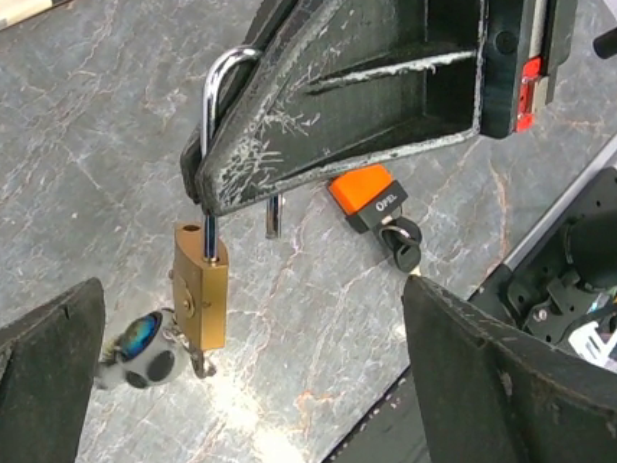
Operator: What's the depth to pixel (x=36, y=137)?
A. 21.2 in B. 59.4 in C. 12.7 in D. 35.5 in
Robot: C. 12.7 in
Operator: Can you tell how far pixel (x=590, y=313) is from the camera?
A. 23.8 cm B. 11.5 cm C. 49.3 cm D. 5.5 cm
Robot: C. 49.3 cm
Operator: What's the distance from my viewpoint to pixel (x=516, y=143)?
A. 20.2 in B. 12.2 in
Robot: A. 20.2 in
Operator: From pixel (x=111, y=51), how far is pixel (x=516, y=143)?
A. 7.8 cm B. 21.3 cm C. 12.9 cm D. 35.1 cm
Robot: D. 35.1 cm
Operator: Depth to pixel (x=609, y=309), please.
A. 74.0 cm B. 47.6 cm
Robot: B. 47.6 cm
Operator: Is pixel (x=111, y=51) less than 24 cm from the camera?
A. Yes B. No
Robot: B. No
